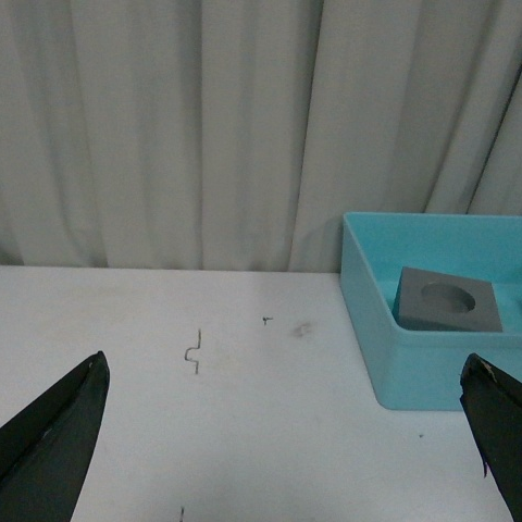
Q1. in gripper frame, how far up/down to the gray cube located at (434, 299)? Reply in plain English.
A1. The up/down offset of the gray cube located at (434, 299) from the tool axis, in the gripper frame, is 176 mm down.

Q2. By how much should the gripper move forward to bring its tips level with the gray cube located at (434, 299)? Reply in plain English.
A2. The remaining forward travel before the fingers are even with the gray cube located at (434, 299) is 282 mm.

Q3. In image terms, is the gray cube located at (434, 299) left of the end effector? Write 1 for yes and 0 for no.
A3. 0

